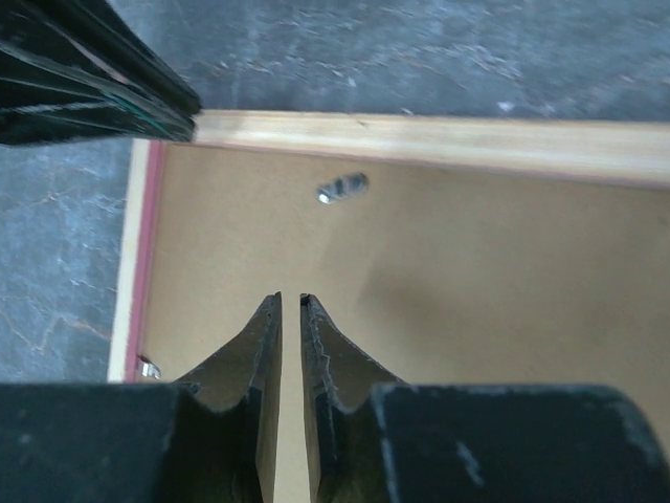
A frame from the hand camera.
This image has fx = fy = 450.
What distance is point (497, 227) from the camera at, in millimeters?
153 mm
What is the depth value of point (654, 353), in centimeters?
13.4 cm
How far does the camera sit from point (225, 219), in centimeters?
21.8 cm
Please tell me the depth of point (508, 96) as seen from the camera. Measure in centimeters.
16.1 cm
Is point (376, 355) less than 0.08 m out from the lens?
no
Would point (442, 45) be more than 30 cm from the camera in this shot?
no
